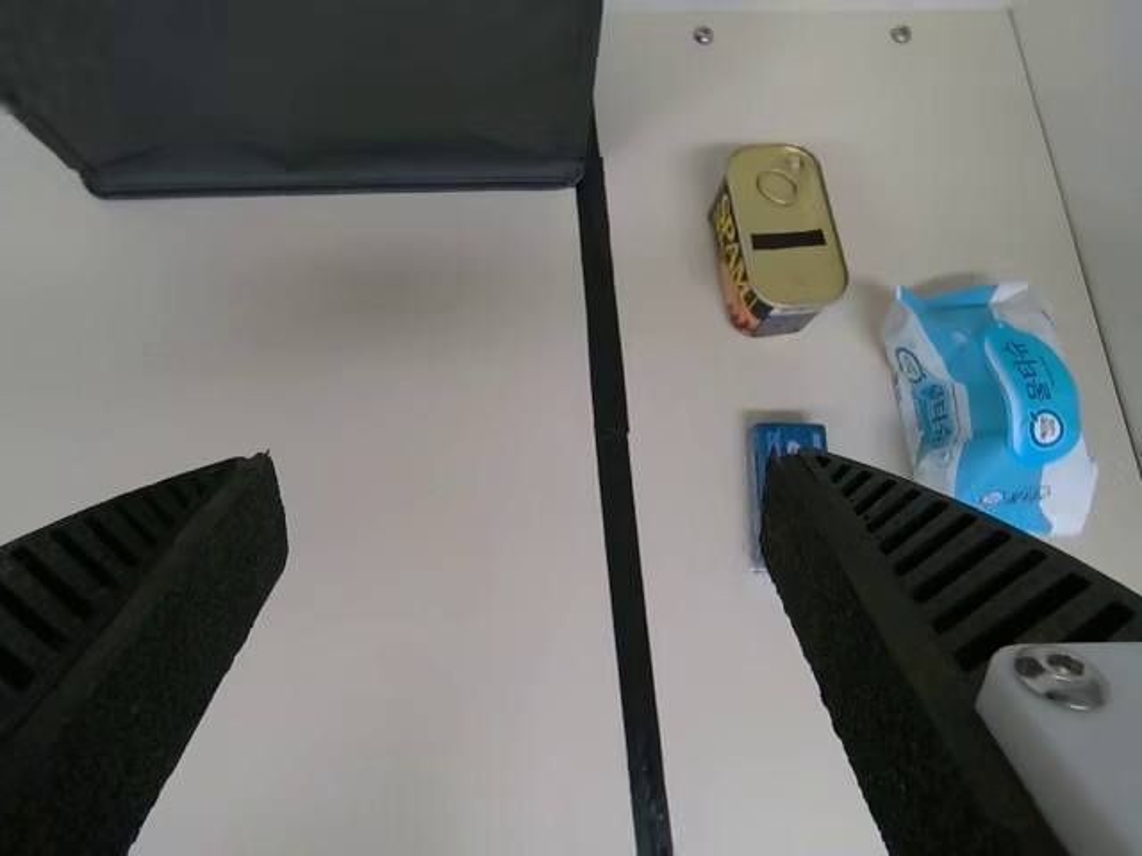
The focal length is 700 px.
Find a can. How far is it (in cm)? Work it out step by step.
Pixel: (782, 271)
Edges: (751, 147), (797, 331)
Size in the image = sqrt((797 - 751)^2 + (331 - 147)^2) = 190 px
True size ≈ 10.7 cm
Distance = focal length * true size / size in the image = 700 * 10.7 / 190 = 39.4 cm
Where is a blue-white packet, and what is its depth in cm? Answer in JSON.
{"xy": [985, 384], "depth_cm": 35.1}
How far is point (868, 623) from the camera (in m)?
0.078
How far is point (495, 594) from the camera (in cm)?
36.7
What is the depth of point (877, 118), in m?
0.466
